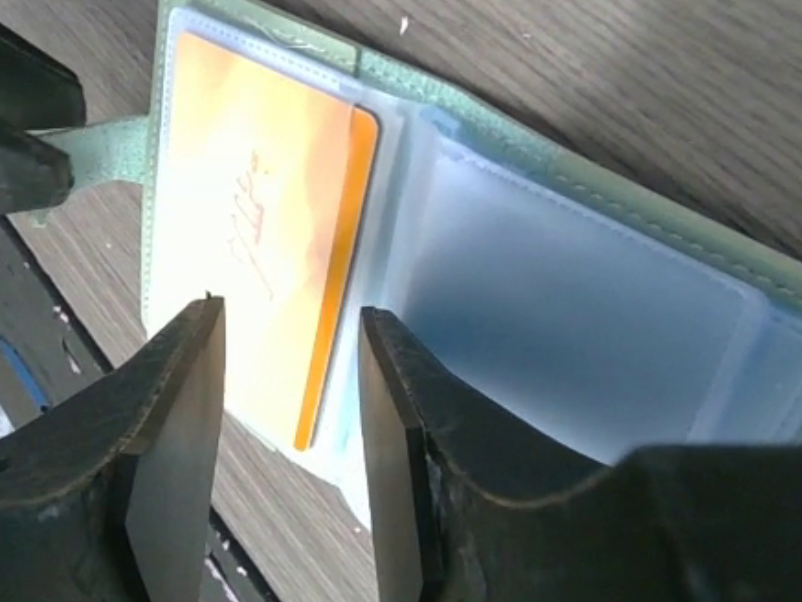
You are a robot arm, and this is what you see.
the sleeved orange card @ 270,144 left-right offset from the gripper axis: left 3 mm
the sleeved orange card @ 270,144 forward separation from the gripper tips along the gripper's axis: 35 mm
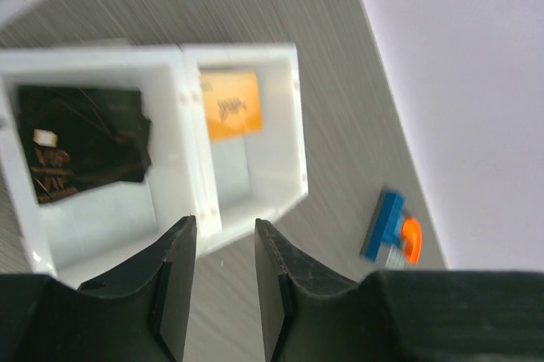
the orange credit card @ 230,87 left-right offset from the gripper axis: right 5 mm
the orange credit card @ 230,87 forward separation from the gripper tips along the gripper's axis: 179 mm
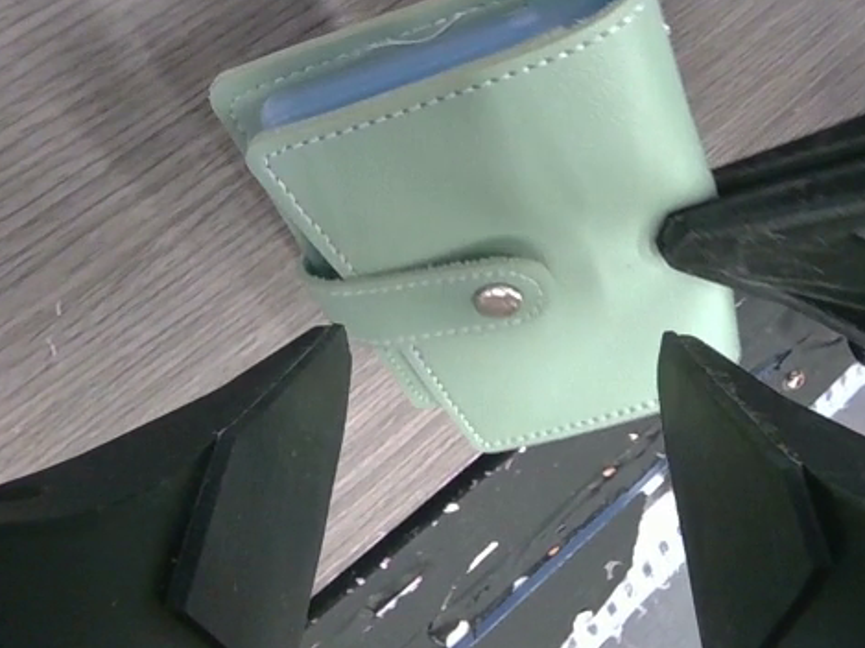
the sage-green card holder @ 467,139 left-right offset from the gripper axis: left 5 mm
the sage-green card holder @ 467,139 forward separation from the gripper tips along the gripper's axis: 19 mm
